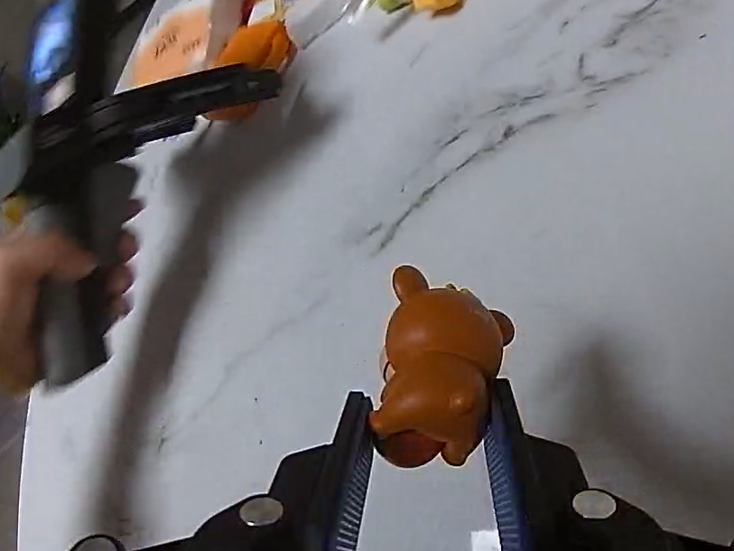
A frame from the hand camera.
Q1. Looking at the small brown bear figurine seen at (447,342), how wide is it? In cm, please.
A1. 2.4

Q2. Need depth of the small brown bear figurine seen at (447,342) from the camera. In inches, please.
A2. 5.0

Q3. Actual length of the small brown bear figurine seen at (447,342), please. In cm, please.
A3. 4.2

